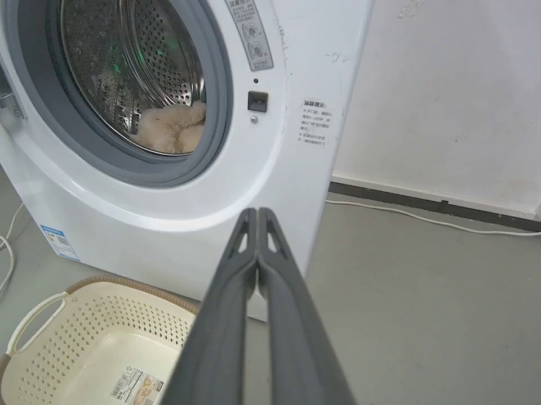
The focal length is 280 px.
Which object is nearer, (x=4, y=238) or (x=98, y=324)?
(x=98, y=324)

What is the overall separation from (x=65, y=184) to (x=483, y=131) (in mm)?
993

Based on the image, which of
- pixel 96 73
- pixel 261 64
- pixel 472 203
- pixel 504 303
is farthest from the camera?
pixel 472 203

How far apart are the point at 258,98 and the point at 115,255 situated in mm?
480

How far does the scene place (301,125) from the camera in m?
0.297

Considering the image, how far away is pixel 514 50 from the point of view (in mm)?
630

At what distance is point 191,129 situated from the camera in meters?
0.563

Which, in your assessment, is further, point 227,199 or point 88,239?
point 88,239

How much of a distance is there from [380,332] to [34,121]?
786 mm

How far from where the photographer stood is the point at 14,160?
0.466 metres

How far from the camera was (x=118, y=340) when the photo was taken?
1.784 ft

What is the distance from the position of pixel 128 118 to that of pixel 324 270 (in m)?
0.596

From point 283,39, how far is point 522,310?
835 mm

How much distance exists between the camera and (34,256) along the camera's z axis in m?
0.686

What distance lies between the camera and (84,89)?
1.536 feet

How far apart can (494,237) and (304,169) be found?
0.839m

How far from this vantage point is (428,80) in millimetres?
711

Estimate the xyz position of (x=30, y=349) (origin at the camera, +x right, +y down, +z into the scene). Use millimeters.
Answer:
(-386, 239, 404)

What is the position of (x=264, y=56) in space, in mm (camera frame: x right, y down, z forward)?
(-7, -152, 283)

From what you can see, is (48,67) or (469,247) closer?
(48,67)

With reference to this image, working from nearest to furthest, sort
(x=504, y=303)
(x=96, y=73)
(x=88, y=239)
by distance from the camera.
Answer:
(x=96, y=73)
(x=88, y=239)
(x=504, y=303)

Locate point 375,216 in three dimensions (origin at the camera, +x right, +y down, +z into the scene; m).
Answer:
(0.333, 0.046, 0.904)

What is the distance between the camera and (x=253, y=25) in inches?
10.51
